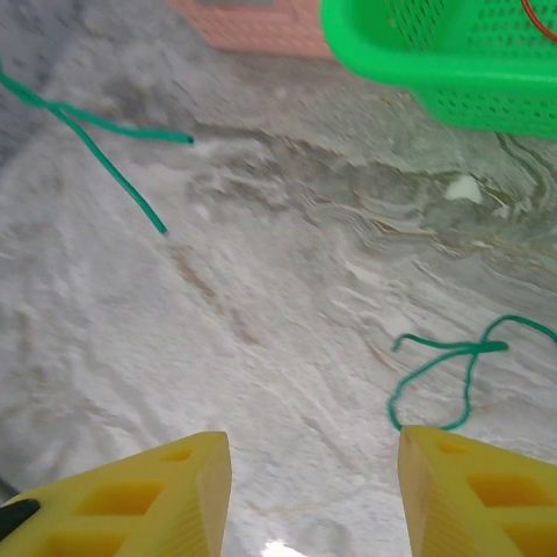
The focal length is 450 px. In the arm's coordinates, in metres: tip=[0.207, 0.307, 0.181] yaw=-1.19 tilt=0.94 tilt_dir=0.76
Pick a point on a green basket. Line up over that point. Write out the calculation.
Green basket: at (474, 58)
Going straight down, the gripper lands at: (460, 460)
Offset right in the picture: about 0.046 m
Offset up in the picture: about 0.152 m
Picture right, in the arm's axes = (cos(yaw), sin(yaw)) = (cos(-1.19), sin(-1.19)) = (0.372, -0.928)
Picture up, in the arm's axes = (-sin(yaw), cos(yaw)) = (0.928, 0.372)
Move = offset right * picture right + offset up * picture up = 0.046 * (0.372, -0.928) + 0.152 * (0.928, 0.372) = (0.158, 0.014) m
Goal = tip + move = (0.207, 0.307) + (0.158, 0.014) = (0.365, 0.321) m
Length of the move = sqrt(0.158^2 + 0.014^2) = 0.159 m
Lined up before the move (within 0.02 m)? 0.159 >= 0.02, so no
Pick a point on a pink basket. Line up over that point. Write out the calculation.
Pink basket: at (282, 28)
Going straight down, the gripper lands at: (460, 460)
Offset right in the picture: about -0.076 m
Offset up in the picture: about 0.298 m
Picture right, in the arm's axes = (cos(yaw), sin(yaw)) = (cos(-1.19), sin(-1.19)) = (0.372, -0.928)
Picture up, in the arm's axes = (-sin(yaw), cos(yaw)) = (0.928, 0.372)
Move = offset right * picture right + offset up * picture up = -0.076 * (0.372, -0.928) + 0.298 * (0.928, 0.372) = (0.248, 0.181) m
Goal = tip + move = (0.207, 0.307) + (0.248, 0.181) = (0.455, 0.488) m
Length of the move = sqrt(0.248^2 + 0.181^2) = 0.307 m
Lined up before the move (within 0.02 m)? 0.307 >= 0.02, so no
